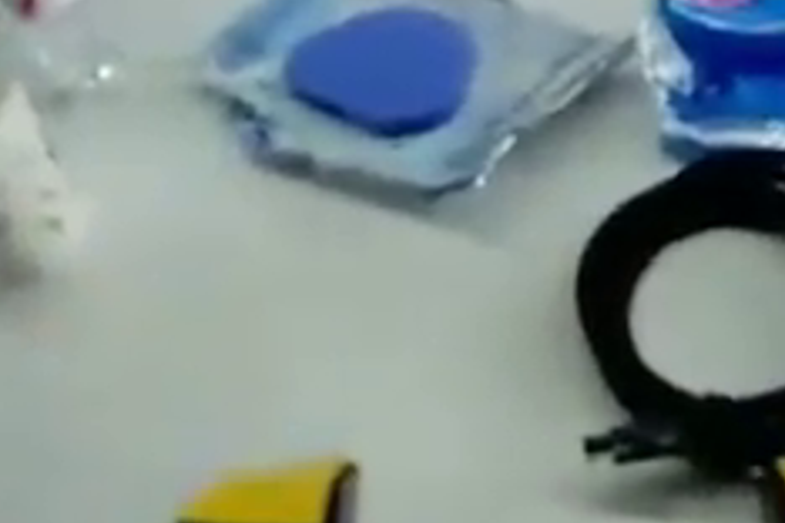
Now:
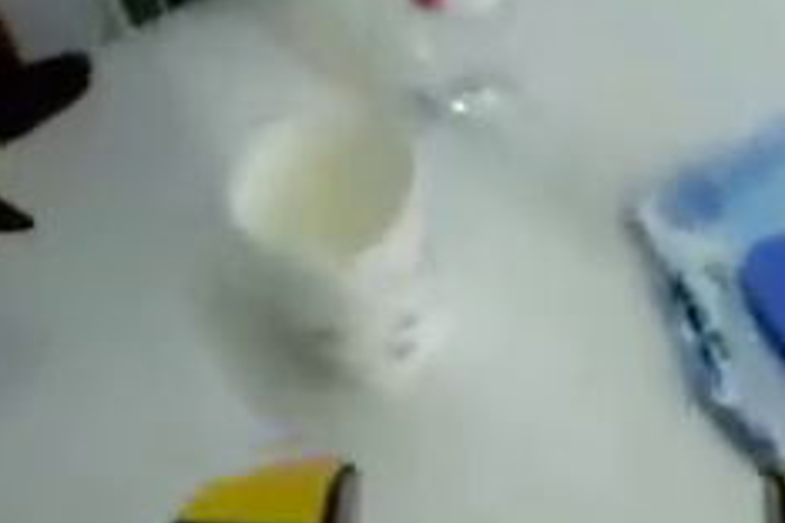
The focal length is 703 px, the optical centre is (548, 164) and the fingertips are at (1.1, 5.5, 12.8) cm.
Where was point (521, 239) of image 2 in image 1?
[135, 138]
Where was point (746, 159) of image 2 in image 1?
[273, 5]
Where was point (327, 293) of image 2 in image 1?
out of view
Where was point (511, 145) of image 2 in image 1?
[127, 93]
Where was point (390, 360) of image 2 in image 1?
[49, 234]
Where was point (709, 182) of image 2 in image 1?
[249, 33]
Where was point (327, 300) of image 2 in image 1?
out of view
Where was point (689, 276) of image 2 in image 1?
[244, 94]
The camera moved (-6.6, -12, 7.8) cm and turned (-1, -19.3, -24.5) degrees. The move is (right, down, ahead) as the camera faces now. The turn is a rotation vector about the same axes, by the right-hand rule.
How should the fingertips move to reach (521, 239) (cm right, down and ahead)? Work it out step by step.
Same point in image 1: (135, 138)
Lens distortion: too large to triangulate
Depth ≈ 30.8 cm
Right of the camera = (x - centre x) · depth / focal length = (521 - 548) · 30.8 / 703 = -1.2 cm
Down from the camera = (y - centre y) · depth / focal length = (239 - 164) · 30.8 / 703 = 3.3 cm
From the fingertips = (right, down, depth) - fingertips = (-1.2, 3.3, 30.8) - (1.1, 5.5, 12.8) = (-2.3, -2.2, 18.0) cm
Is that point where the fingertips would close? no
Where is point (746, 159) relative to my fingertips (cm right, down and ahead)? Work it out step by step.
Same point in image 1: (273, 5)
Lens distortion: too large to triangulate
Depth ≈ 29.9 cm
Right of the camera ≈ 8.6 cm
Down from the camera ≈ -0.2 cm
From the fingertips = (right, down, depth) - fingertips = (8.6, -0.2, 29.9) - (1.1, 5.5, 12.8) = (7.5, -5.7, 17.1) cm
Is that point where the fingertips would close? no
